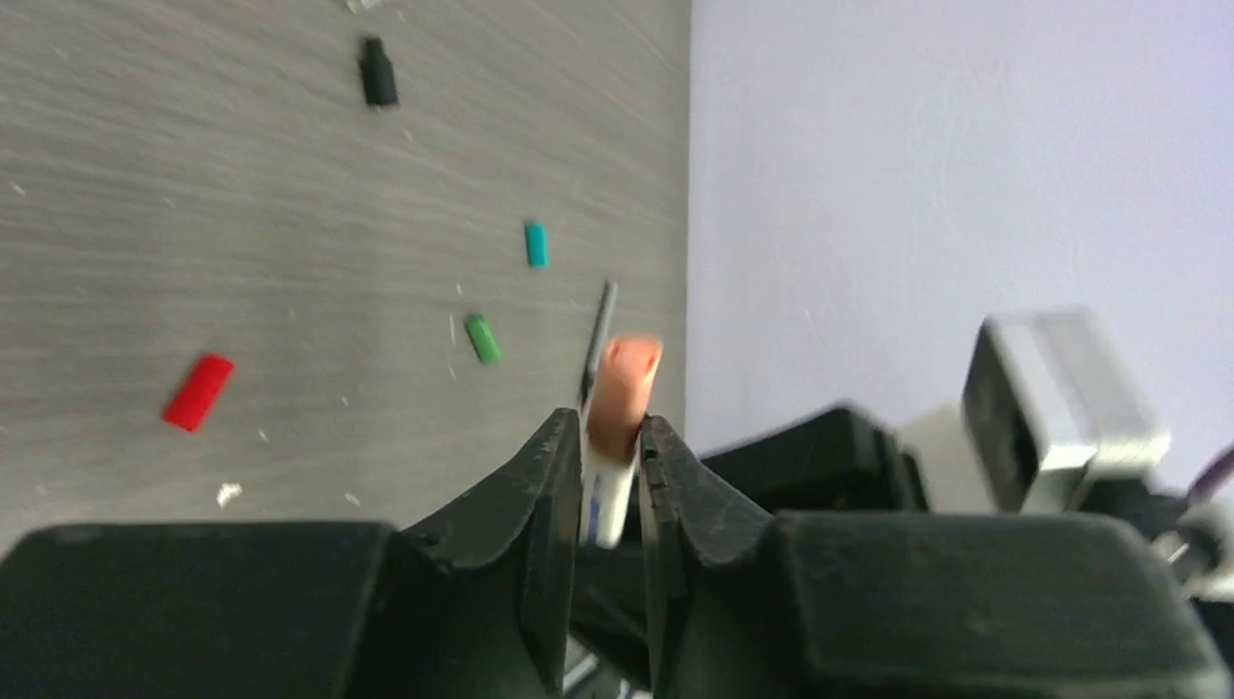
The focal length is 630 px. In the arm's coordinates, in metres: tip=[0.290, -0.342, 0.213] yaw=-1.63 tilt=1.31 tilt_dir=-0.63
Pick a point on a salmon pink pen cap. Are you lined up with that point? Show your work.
Salmon pink pen cap: pixel (632, 353)
Spot straight below the gripper: (152, 417)
Error right in the image ≈ -0.015 m (measured in the arm's xy plane; from this camera angle, the point appears right of the landing spot)
Error up in the image ≈ 0.017 m
Image right, in the arm's axes = (cos(yaw), sin(yaw)) = (cos(-1.63), sin(-1.63)) = (-0.059, -0.998)
Image up, in the arm's axes = (-sin(yaw), cos(yaw)) = (0.998, -0.059)
Move = error right × image right + error up × image up = -0.015 × (-0.059, -0.998) + 0.017 × (0.998, -0.059) = (0.018, 0.014) m
New position = tip + move = (0.290, -0.342) + (0.018, 0.014) = (0.308, -0.328) m
Length of the move = √(0.018² + 0.014²) = 0.023 m
Lined up (within 0.02 m)? 0.023 ≥ 0.02, so no
